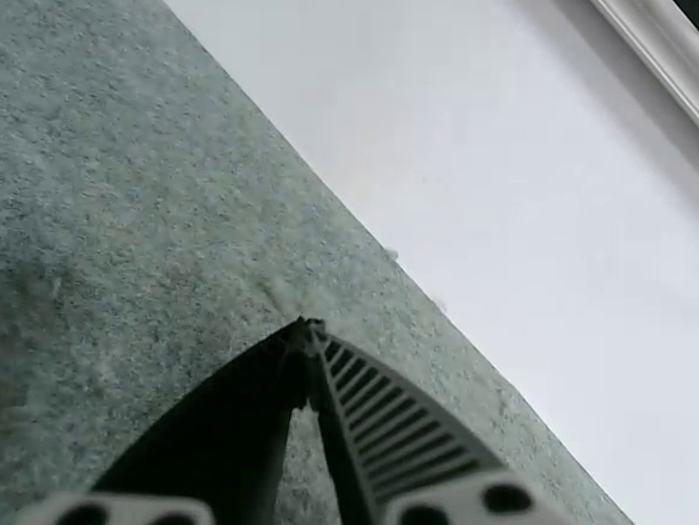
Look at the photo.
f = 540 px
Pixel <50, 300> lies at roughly 21.4 cm from the camera.
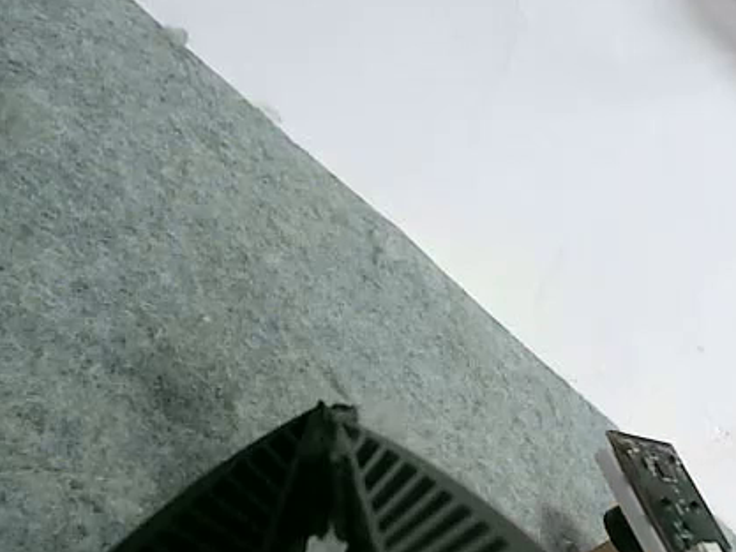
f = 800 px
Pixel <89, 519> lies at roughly 21.8 cm from the camera.
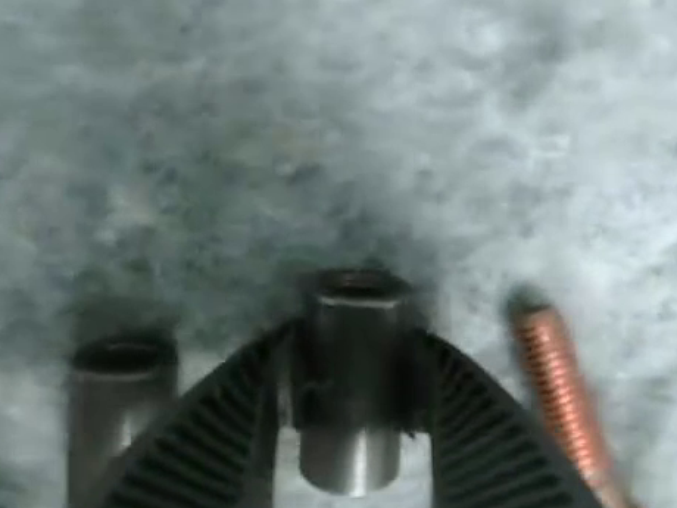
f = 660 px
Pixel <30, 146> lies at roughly 10.2 cm from the camera.
